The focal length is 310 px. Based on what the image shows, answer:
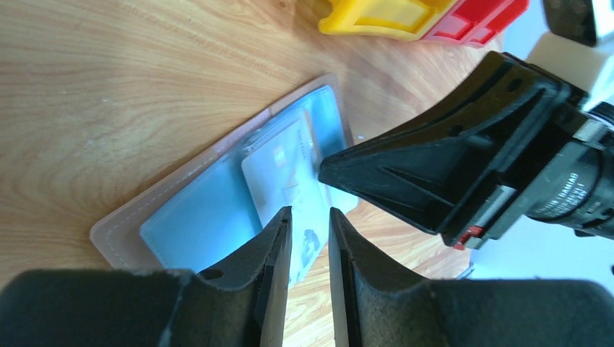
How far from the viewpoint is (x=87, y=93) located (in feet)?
0.35

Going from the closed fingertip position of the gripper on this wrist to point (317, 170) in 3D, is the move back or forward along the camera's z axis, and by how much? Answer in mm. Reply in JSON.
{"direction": "forward", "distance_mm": 48}

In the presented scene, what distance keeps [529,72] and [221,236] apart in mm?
163

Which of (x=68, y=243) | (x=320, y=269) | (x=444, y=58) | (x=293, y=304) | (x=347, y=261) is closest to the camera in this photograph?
(x=347, y=261)

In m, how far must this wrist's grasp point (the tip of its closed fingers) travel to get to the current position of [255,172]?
0.03

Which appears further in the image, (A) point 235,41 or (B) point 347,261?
(A) point 235,41

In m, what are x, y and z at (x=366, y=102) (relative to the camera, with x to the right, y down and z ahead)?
(0.044, -0.061, 0.255)

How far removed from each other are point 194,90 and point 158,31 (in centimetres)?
2.6

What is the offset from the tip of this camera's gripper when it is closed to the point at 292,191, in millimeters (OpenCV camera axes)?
(-10, -9, 28)

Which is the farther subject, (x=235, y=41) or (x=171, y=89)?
(x=235, y=41)

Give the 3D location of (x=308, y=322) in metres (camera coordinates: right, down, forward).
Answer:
(-0.003, 0.107, 0.230)

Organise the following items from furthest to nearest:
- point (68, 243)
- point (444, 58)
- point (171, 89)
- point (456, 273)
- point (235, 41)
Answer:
point (456, 273), point (444, 58), point (235, 41), point (171, 89), point (68, 243)

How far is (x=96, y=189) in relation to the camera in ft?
0.36

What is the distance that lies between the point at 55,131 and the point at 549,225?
83.2 cm

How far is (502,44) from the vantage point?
2.321 ft

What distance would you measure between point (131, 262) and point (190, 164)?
0.05 meters

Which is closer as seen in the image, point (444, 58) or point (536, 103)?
point (536, 103)

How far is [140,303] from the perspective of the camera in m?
0.03

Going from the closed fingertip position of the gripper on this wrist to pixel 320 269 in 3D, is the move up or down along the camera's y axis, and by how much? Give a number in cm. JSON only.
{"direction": "down", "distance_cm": 5.2}

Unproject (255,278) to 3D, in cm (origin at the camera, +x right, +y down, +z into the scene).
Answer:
(-1.3, 2.2, 6.8)

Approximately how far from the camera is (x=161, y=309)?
3.1 cm

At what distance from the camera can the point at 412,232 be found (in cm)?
38.3

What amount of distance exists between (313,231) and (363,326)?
5.67 inches

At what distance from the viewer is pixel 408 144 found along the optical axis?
0.563 ft

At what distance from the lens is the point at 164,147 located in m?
0.13

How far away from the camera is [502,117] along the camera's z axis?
146 millimetres

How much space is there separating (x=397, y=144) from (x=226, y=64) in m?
0.10
